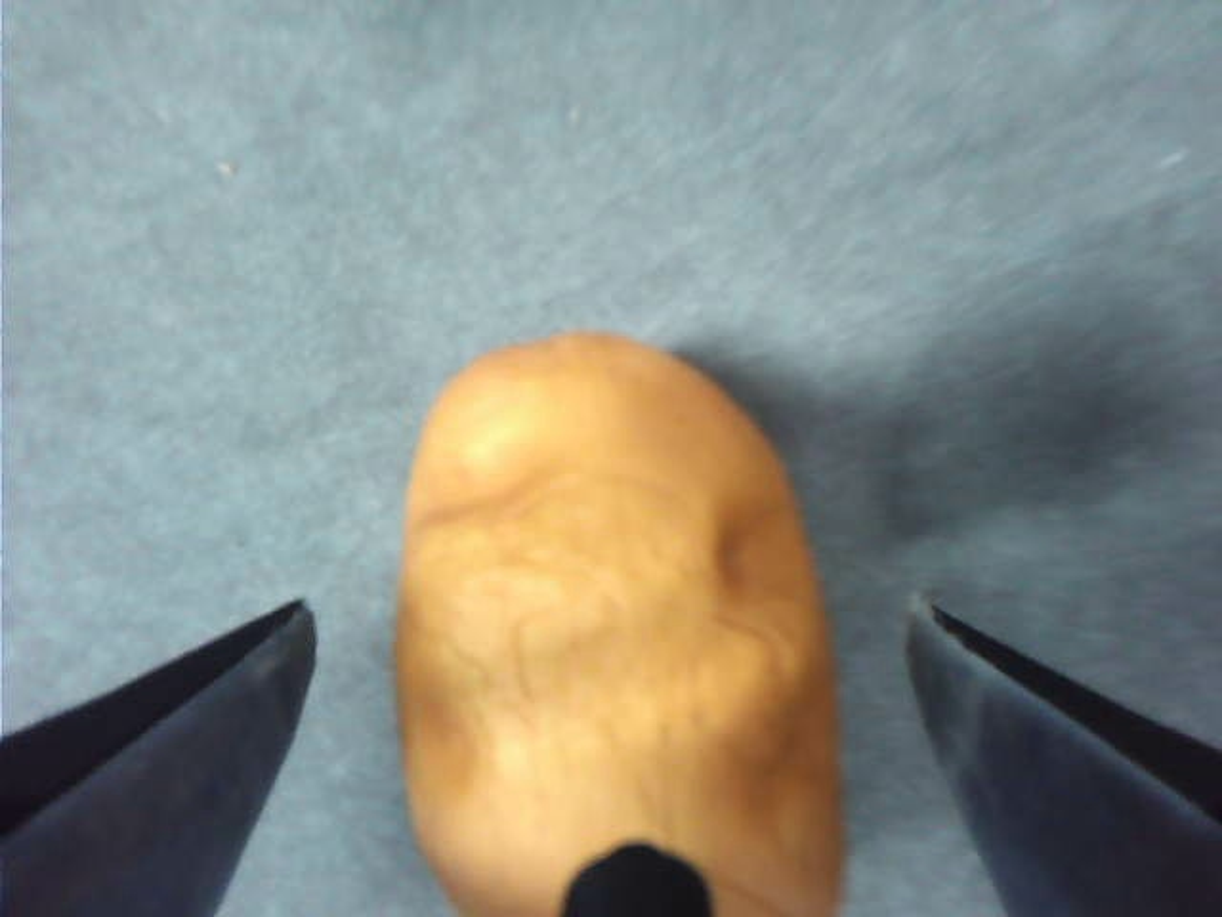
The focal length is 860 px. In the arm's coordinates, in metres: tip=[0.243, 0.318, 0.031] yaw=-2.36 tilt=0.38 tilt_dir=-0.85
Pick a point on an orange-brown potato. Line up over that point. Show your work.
Orange-brown potato: at (611, 612)
Spot straight below the gripper: (625, 622)
Error right in the picture ≈ -0.004 m
Error up in the picture ≈ 0.008 m
Picture right, in the arm's axes = (cos(yaw), sin(yaw)) = (cos(-2.36), sin(-2.36)) = (-0.710, -0.704)
Picture up, in the arm's axes = (-sin(yaw), cos(yaw)) = (0.704, -0.710)
Move = error right × picture right + error up × picture up = -0.004 × (-0.710, -0.704) + 0.008 × (0.704, -0.710) = (0.008, -0.003) m
New position = tip + move = (0.243, 0.318) + (0.008, -0.003) = (0.251, 0.315) m
Distance to move = √(0.008² + (-0.003)²) = 0.009 m
Already lined up (within 0.02 m)? 0.009 < 0.02, so yes
